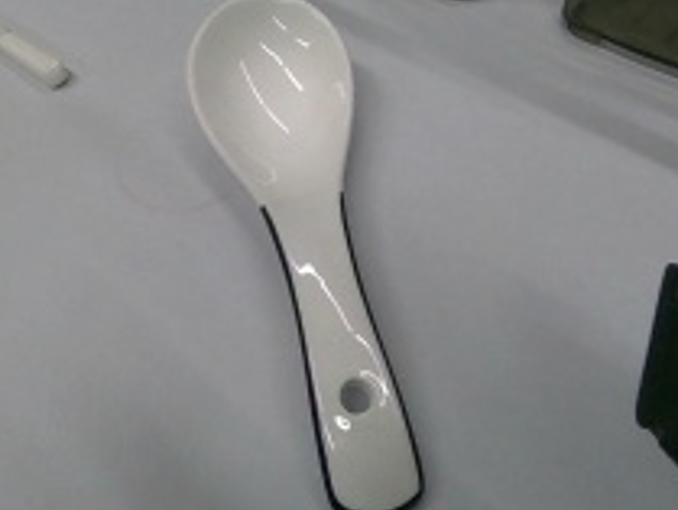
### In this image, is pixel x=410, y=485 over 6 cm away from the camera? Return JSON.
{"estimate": true}

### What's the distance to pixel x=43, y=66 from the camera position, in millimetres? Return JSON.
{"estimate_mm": 210}

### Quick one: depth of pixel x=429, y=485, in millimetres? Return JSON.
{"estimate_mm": 131}

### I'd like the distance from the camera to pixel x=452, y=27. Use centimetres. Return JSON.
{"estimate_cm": 21.1}

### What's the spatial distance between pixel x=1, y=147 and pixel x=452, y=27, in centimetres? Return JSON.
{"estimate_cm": 13.6}

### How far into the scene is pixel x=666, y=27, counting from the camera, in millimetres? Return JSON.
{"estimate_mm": 189}

